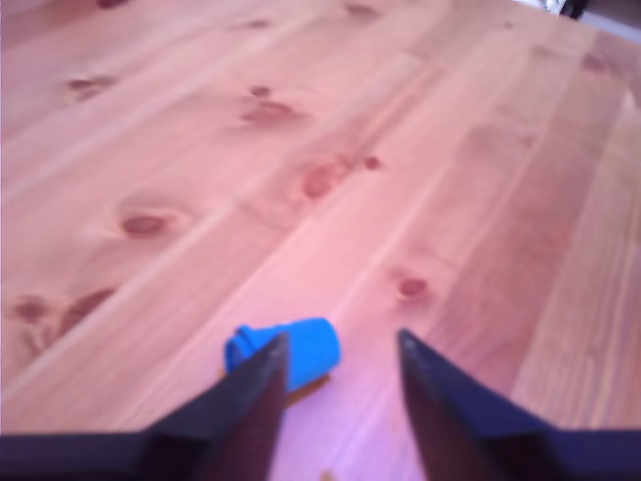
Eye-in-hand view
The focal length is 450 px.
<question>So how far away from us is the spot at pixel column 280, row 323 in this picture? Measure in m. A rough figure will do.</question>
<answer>~0.22 m</answer>
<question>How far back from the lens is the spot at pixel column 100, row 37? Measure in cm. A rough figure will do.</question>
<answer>~37 cm</answer>
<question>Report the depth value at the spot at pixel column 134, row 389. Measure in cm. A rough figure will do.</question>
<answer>~19 cm</answer>
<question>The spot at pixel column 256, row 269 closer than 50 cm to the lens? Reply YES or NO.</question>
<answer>YES</answer>
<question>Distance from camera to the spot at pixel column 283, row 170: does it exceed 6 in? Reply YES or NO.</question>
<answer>YES</answer>
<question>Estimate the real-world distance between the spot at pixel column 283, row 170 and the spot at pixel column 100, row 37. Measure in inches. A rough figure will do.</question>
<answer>~8 in</answer>
